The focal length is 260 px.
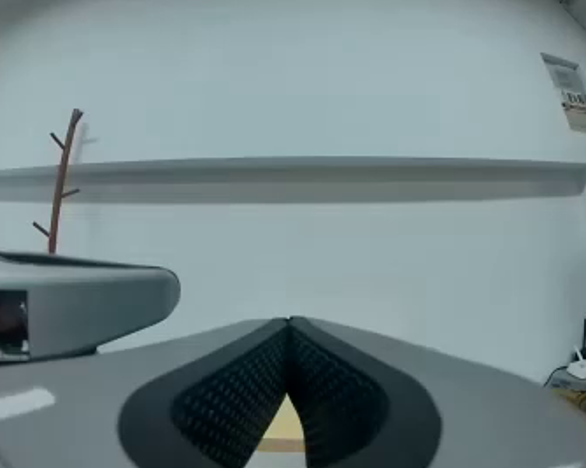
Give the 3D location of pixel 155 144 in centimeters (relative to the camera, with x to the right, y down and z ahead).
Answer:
(-56.9, -35.4, 96.7)

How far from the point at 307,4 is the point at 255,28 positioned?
324 mm

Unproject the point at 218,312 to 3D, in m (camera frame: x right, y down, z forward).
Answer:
(-0.299, 0.325, 1.052)

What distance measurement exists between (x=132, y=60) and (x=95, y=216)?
797 mm

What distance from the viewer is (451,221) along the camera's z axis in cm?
108.5

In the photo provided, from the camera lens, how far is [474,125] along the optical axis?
975mm

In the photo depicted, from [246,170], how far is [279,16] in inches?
31.77

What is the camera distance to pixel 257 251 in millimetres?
1077

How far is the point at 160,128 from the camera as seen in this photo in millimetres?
974

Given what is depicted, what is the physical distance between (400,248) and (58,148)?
5.371ft

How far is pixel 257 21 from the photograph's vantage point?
102.9 centimetres

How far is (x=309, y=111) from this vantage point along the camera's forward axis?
3.217ft

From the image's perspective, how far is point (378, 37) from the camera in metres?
1.025

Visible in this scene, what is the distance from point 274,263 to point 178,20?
1329 mm

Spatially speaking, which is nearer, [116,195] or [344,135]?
[344,135]

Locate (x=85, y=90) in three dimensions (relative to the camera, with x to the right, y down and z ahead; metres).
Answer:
(-1.062, -0.689, 0.998)

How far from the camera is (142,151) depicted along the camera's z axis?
0.965 meters

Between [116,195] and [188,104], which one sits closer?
[188,104]

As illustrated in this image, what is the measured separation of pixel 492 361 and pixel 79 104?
2.315 metres

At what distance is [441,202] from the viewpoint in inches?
43.09

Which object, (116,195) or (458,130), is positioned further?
(116,195)
